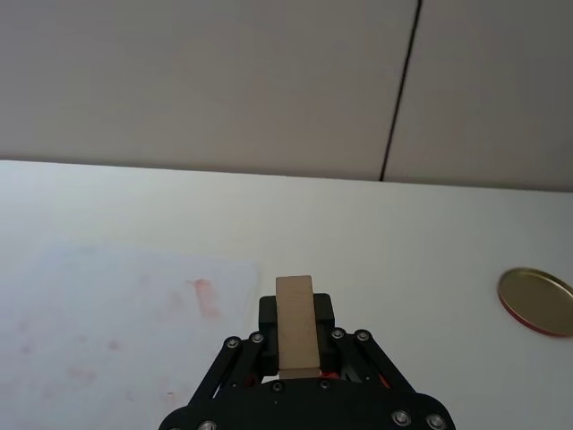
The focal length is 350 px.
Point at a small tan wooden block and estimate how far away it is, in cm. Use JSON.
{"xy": [299, 358], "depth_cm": 14.8}
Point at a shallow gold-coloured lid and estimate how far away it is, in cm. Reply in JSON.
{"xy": [534, 296], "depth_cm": 30.1}
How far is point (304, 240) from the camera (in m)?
0.352
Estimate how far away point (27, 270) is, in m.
0.316
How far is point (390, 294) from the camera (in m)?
0.304
